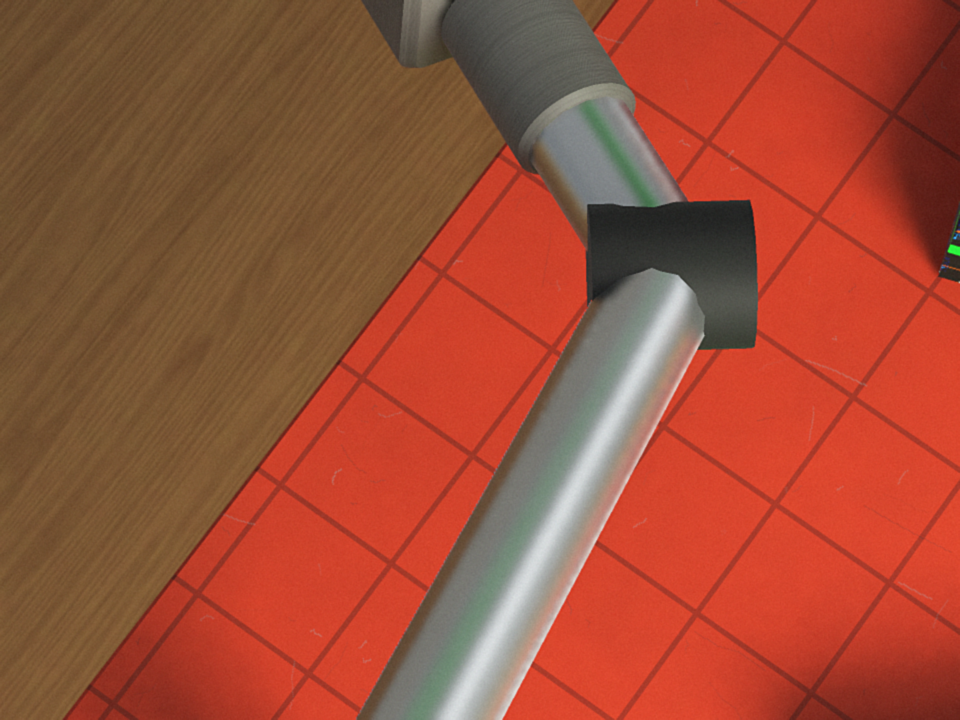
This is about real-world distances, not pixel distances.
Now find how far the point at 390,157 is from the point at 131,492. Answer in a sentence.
The real-world distance between the point at 131,492 and the point at 390,157 is approximately 0.29 m.
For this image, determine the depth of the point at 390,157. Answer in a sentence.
Measured from the camera, the point at 390,157 is 2.43 m away.
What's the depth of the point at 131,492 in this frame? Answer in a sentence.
The photo places the point at 131,492 at a depth of 2.37 m.
